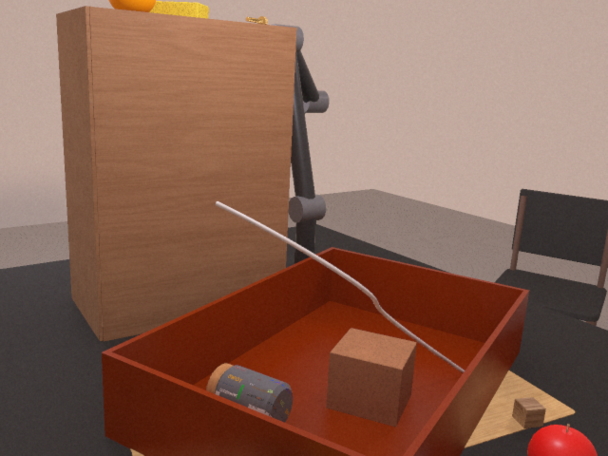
Prompt: For the box seen at (x=370, y=376), is its width over 0.27 metres?
Response: No.

Prompt: How much jaw opening does the block seen at (x=528, y=412) require? Tell me briefly.
Response: About 0.043 metres.

Prompt: Compute the depth of the jar seen at (x=252, y=390) in camera coordinates. Tell me briefly.
Response: 0.766 metres from the camera.

Prompt: What depth does the camera see the block seen at (x=528, y=412) at? Answer in a sentence.
Response: It's 0.814 metres away.

Prompt: How far is the box seen at (x=370, y=376) from where the picture was taken? Tell me briefly.
Response: Somewhere near 0.803 metres.

Prompt: how far between the block seen at (x=528, y=412) and the box seen at (x=370, y=376)
Tell me briefly.
Response: About 0.229 metres.

